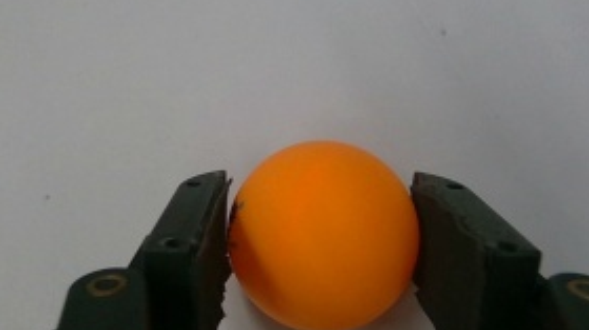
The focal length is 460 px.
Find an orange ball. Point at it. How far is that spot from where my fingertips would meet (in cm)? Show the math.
Where the fingertips would meet: pixel (308, 207), depth ≈ 11.2 cm
Orange ball: pixel (322, 236), depth ≈ 7.7 cm
Forward = object depth - fingertip depth = 7.7 - 11.2 = -3.5 cm
Right of the fingertips ≈ 0.0 cm
Down from the fingertips ≈ 0.2 cm
Total distance = √(forward² + right² + down²) = √((-3.5)² + 0.0² + 0.2²) = 3.5 cm
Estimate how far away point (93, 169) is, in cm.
12.9
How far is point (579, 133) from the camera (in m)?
0.117
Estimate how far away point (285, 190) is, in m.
0.081
